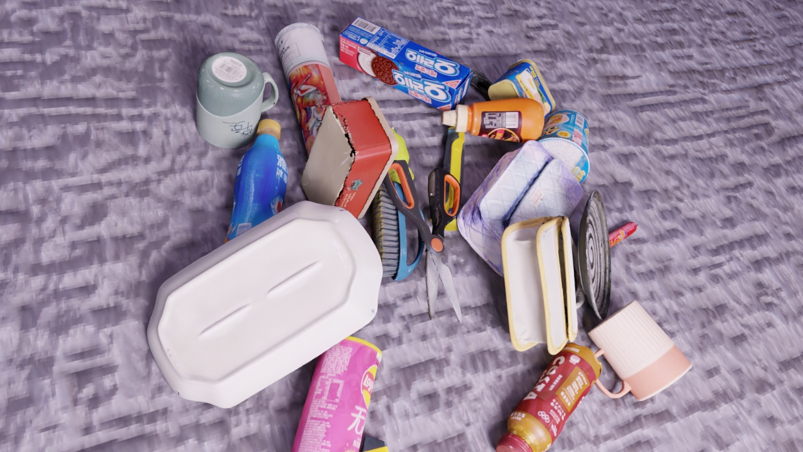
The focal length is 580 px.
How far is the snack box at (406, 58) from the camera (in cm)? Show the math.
Opposite edges: (340, 34), (466, 94)
Actual size parallel to the image plane: about 21.6 cm
Size in pixels = sqrt((466 - 340)^2 + (94 - 34)^2) = 140 px
Depth = focal length * actual size / size in pixels = 580 * 21.6 / 140 = 89.5 cm
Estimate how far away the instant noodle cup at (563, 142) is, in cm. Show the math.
Opposite edges: (578, 112), (578, 182)
Actual size parallel to the image plane: about 11.1 cm
Size in pixels = 182 - 112 = 70 px
Depth = focal length * actual size / size in pixels = 580 * 11.1 / 70 = 92.0 cm
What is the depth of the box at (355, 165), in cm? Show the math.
Opposite edges: (372, 97), (330, 205)
Actual size parallel to the image plane: about 14.4 cm
Size in pixels = sqrt((372 - 330)^2 + (205 - 97)^2) = 116 px
Depth = focal length * actual size / size in pixels = 580 * 14.4 / 116 = 72.0 cm
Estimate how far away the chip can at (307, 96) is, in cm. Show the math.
Opposite edges: (279, 31), (312, 146)
Actual size parallel to the image plane: about 17.0 cm
Size in pixels = sqrt((312 - 279)^2 + (146 - 31)^2) = 120 px
Depth = focal length * actual size / size in pixels = 580 * 17.0 / 120 = 82.2 cm
